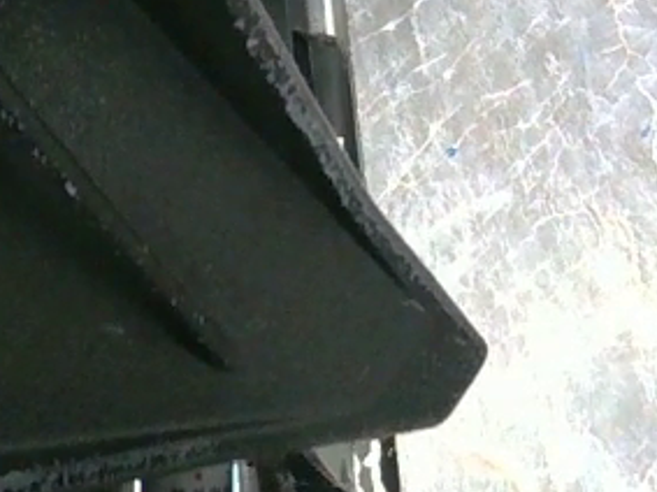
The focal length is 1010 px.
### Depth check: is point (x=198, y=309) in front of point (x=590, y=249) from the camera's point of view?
Yes.

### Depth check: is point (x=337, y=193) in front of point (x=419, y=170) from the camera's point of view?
Yes.

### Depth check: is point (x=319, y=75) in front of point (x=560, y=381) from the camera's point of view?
No.

